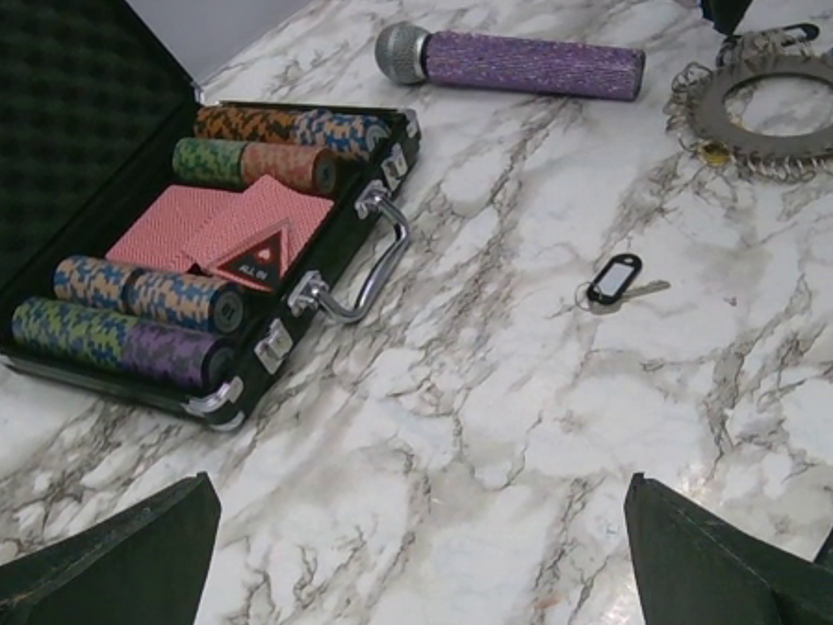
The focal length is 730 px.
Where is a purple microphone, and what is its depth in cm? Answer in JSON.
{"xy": [414, 54], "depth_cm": 62.7}
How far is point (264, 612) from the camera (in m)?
0.379
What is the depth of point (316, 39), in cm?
75.4
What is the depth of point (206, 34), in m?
0.748
